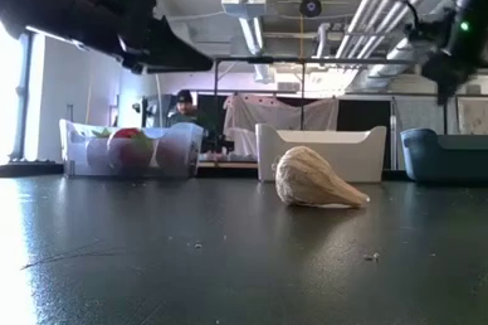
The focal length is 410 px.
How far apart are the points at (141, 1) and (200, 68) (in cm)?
11.8
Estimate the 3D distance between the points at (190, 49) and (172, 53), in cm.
2.0
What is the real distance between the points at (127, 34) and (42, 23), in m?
0.119
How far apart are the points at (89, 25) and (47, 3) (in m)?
0.044
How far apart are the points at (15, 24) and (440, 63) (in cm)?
48.9
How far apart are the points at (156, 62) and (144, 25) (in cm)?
7.1
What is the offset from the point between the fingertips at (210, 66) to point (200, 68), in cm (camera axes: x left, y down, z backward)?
1.0, 0.4, 0.9
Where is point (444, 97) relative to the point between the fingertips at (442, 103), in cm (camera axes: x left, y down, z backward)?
0.3, -0.9, 1.8
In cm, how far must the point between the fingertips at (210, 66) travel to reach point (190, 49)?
3.4
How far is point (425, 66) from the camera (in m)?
0.530
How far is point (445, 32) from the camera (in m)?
0.560
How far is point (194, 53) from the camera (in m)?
0.475
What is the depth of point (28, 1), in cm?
41.5
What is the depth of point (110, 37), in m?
0.439
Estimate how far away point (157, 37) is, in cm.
43.9
